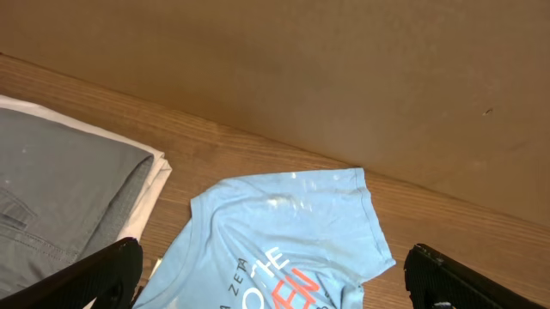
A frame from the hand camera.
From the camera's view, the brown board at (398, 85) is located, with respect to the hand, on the right.
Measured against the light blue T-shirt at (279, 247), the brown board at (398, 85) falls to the right in the image.
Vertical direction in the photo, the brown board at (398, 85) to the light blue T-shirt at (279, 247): down.
